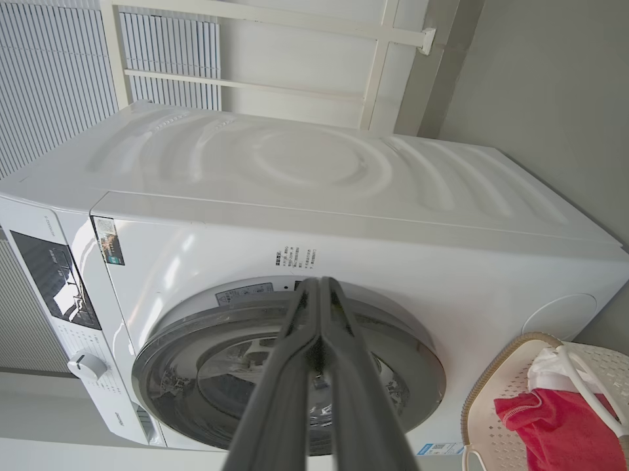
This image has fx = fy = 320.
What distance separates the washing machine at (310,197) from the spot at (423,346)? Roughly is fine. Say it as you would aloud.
twenty-five centimetres
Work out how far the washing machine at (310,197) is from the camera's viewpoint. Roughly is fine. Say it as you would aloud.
forty-four centimetres
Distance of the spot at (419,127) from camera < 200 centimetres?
yes
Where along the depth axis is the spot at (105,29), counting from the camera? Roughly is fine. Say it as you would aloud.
ninety-eight centimetres
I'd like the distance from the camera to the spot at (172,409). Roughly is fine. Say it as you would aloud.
fifty-three centimetres
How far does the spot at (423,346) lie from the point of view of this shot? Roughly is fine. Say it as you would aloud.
forty-three centimetres
